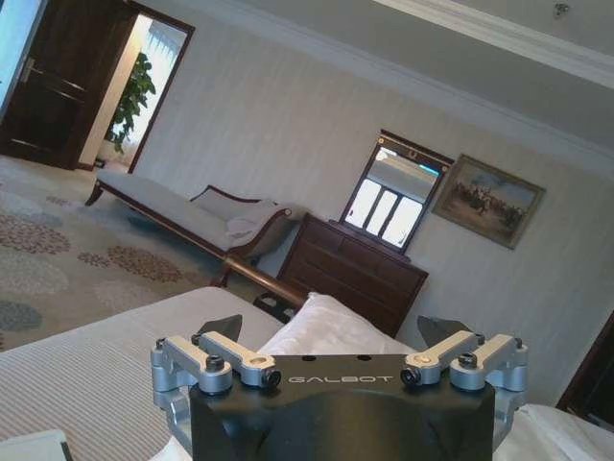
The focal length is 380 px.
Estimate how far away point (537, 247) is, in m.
3.396
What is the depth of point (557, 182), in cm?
335.7
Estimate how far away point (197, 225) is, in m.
3.270
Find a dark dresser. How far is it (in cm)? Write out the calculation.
Location: (333, 261)
Opposite edges: (294, 244), (411, 303)
Apparent size = √((411 − 294)² + (303 − 244)²) = 131 px
Real size ≈ 112.5 cm
Distance = focal length × real size / apparent size = 380 × 112.5 / 131 = 326.3 cm
